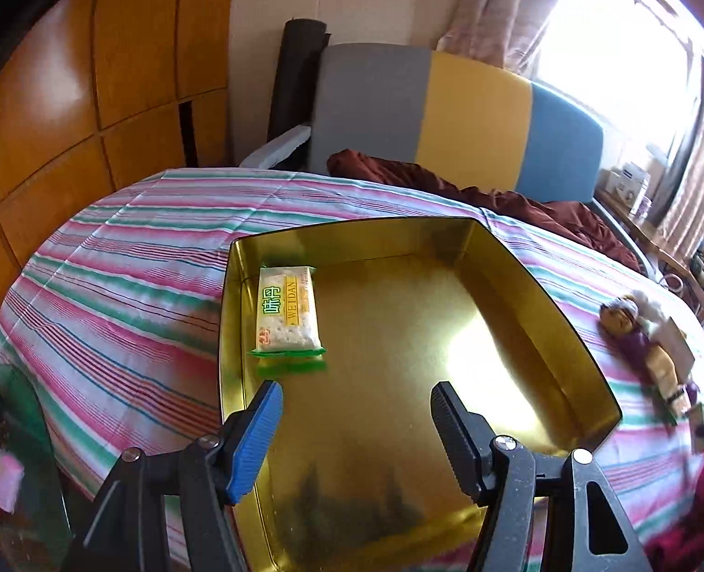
The spot at (159, 323) and the spot at (422, 199): how much farther off is the second one?
[A] 12.1 cm
[B] 3.6 cm
[C] 22.3 cm
[D] 6.6 cm
=> C
The spot at (260, 248) and the spot at (588, 301): how much farther off is the second one?
[A] 6.6 cm
[B] 4.3 cm
=> B
The spot at (391, 445) and the spot at (230, 80): how much farther off is the second one?
[A] 50.2 cm
[B] 79.9 cm
[C] 19.8 cm
[D] 31.6 cm
=> B
